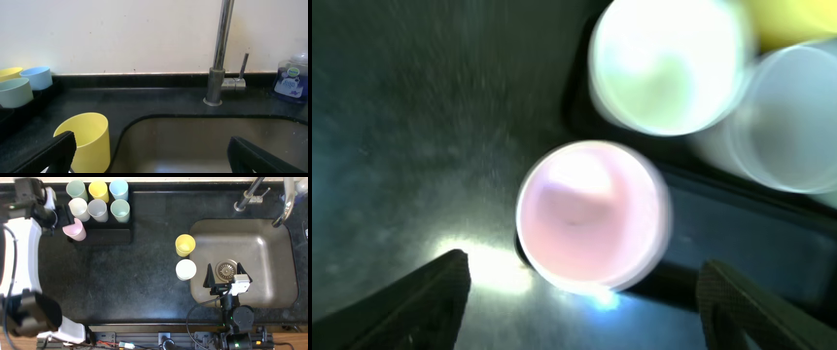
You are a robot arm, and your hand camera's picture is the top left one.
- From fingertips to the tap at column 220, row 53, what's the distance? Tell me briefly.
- About 12.6 inches from the tap at column 220, row 53.
